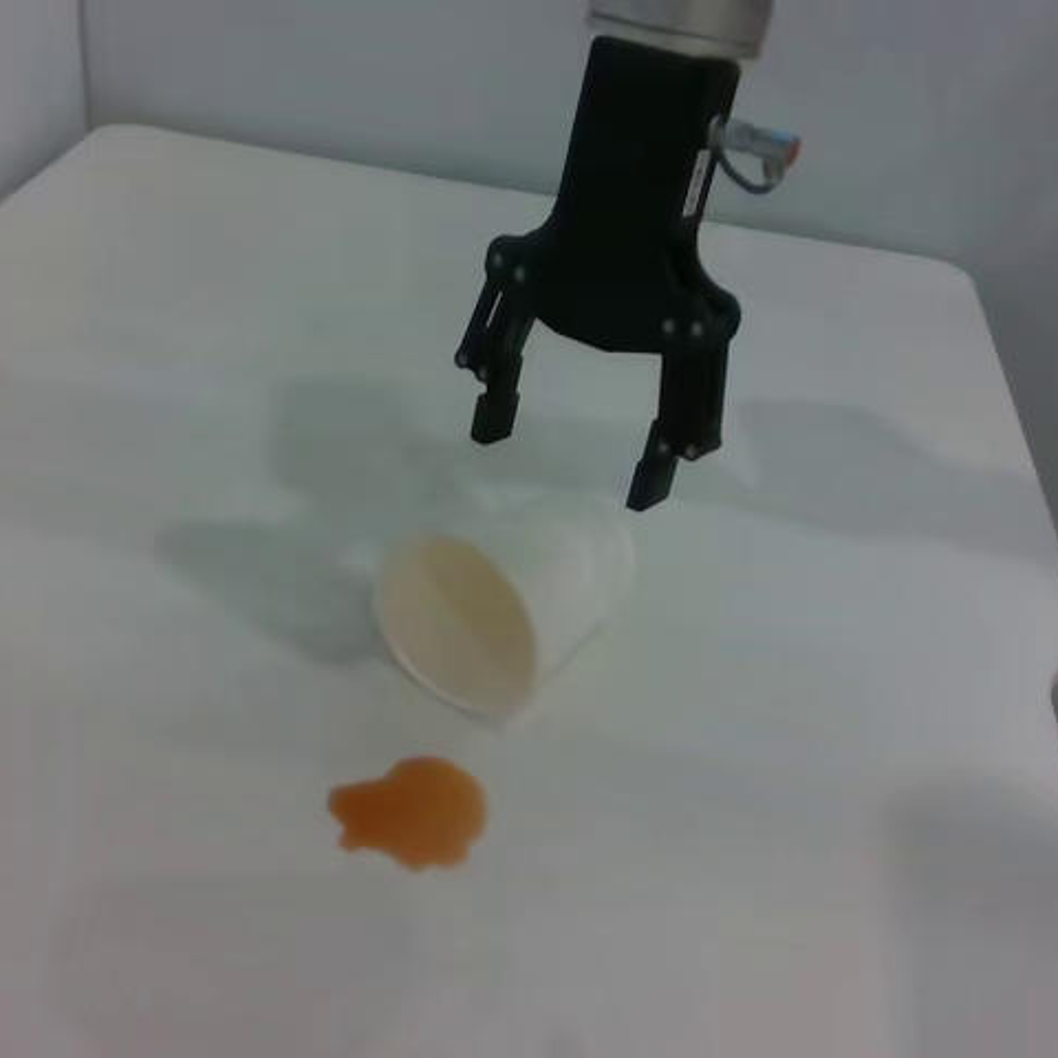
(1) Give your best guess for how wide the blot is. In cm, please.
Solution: The width of the blot is 5.0 centimetres.
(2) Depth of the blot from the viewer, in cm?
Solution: The distance between the lens and the blot is 44.9 centimetres.
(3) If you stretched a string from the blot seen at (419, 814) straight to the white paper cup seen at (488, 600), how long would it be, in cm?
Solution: Going straight from the blot seen at (419, 814) to the white paper cup seen at (488, 600) covers 8.9 centimetres.
